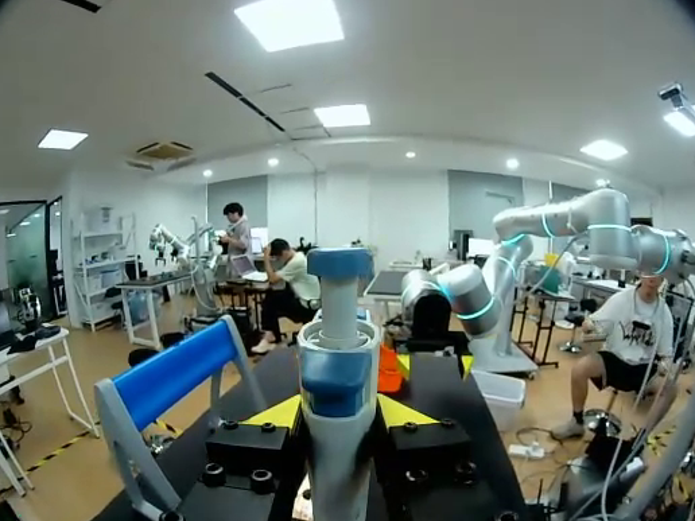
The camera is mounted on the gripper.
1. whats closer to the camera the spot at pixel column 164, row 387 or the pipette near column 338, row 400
The nearer one is the pipette near column 338, row 400.
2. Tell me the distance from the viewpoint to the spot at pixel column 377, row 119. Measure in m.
It's about 3.261 m away.
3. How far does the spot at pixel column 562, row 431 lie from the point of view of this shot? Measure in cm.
Approximately 118.5 cm.
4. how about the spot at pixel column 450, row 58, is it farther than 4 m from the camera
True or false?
False.
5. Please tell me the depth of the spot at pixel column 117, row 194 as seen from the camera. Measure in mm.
Around 3681 mm.
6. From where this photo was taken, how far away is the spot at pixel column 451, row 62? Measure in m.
Its depth is about 1.830 m.
